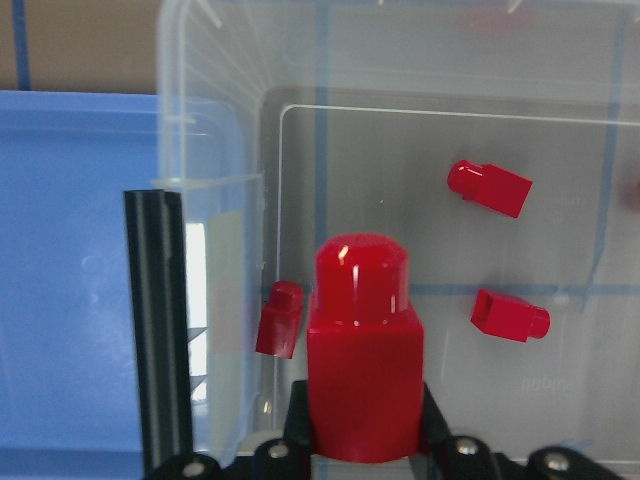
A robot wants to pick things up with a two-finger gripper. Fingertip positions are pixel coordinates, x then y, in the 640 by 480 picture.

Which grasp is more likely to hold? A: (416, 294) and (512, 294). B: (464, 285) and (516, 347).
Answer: B

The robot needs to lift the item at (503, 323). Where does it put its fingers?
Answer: [[498, 341], [513, 283]]

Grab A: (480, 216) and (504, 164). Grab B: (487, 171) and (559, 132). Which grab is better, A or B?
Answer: A

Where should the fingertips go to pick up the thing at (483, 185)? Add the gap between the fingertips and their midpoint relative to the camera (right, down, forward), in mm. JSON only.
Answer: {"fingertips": [[468, 215], [496, 156]], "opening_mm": 54, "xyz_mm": [133, -45, 390]}

